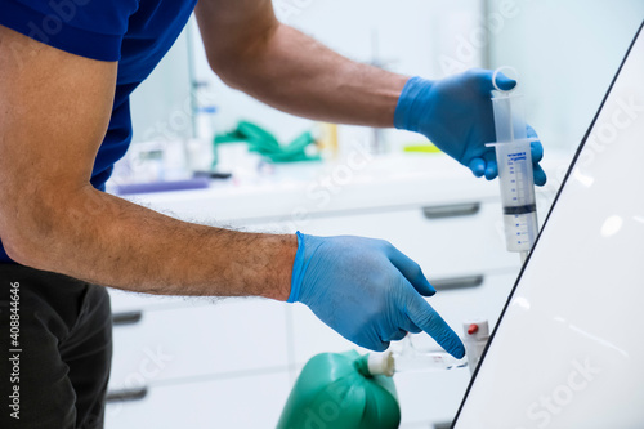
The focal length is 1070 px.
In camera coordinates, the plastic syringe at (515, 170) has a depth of one thousand one hundred seventy-five millimetres.
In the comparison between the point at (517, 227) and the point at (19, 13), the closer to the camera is the point at (19, 13).
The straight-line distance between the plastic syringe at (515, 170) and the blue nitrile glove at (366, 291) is two hundred twenty-five millimetres.
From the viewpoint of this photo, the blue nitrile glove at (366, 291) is one thousand ninety-seven millimetres away.
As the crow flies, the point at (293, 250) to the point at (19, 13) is three hundred sixty millimetres.
